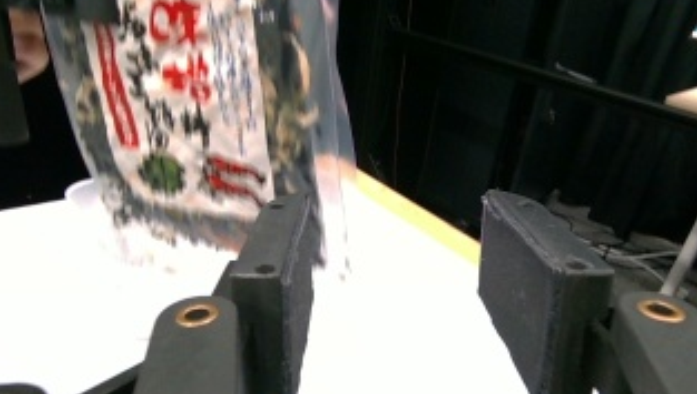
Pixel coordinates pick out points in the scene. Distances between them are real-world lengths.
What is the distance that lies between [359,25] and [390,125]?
36.4 centimetres

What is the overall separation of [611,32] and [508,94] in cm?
57.2

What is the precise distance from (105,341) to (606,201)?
2.115 meters

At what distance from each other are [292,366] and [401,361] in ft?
1.191

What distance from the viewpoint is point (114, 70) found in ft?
0.810

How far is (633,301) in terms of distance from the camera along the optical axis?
6.8 cm

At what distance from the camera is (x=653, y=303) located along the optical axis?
0.067m

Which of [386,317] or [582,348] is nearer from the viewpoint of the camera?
[582,348]

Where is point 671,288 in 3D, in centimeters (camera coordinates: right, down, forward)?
(105.3, 29.8, 155.3)

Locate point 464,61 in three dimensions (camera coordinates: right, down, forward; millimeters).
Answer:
(322, -377, 1337)

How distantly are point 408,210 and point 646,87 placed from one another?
1620mm

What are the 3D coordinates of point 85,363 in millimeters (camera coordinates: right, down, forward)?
(-206, 131, 380)

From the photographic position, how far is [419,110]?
1.744 m

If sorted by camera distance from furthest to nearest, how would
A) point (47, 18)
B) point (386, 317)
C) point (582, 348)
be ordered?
point (386, 317) → point (47, 18) → point (582, 348)

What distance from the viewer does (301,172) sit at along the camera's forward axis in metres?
0.239

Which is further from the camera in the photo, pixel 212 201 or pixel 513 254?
pixel 212 201

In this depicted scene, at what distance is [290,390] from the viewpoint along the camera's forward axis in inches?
3.01

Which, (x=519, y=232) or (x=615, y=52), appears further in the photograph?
(x=615, y=52)

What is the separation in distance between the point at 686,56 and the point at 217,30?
199.5cm

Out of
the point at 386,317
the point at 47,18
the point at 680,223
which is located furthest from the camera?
the point at 680,223

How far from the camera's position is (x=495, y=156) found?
66.62 inches

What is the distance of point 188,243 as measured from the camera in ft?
0.960

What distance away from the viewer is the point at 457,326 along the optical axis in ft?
1.525
